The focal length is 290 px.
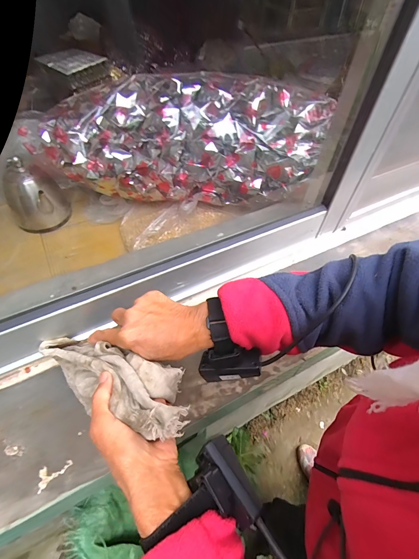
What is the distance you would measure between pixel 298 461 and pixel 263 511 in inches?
17.48

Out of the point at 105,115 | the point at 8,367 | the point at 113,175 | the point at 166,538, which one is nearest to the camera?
the point at 166,538

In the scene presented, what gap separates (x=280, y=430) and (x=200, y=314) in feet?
3.531

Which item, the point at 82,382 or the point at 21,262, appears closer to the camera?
the point at 82,382

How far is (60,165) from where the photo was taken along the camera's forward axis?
1.915ft

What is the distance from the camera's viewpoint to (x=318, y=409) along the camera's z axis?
4.009 ft

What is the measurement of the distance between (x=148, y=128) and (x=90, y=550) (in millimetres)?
826

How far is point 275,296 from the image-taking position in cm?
30.0

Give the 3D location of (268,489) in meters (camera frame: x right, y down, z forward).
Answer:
(0.219, 0.782, 1.064)

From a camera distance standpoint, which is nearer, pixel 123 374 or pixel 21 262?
pixel 123 374

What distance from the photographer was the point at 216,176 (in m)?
0.587

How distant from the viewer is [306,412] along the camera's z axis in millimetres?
1211

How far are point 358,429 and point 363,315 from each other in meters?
0.107

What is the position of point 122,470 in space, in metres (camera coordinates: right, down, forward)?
(-0.072, 0.159, 0.238)

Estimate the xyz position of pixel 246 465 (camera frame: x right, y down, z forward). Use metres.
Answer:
(0.116, 0.580, 0.892)

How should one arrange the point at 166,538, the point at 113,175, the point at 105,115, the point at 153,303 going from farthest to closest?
the point at 113,175 > the point at 105,115 > the point at 153,303 > the point at 166,538

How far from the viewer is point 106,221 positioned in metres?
0.731

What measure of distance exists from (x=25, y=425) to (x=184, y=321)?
0.238 meters

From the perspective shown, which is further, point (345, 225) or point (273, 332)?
point (345, 225)

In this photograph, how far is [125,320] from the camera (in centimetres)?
31.0

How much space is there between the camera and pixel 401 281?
0.268 m

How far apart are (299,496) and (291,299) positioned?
110.2cm

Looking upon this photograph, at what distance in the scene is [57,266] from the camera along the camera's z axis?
64.8 centimetres
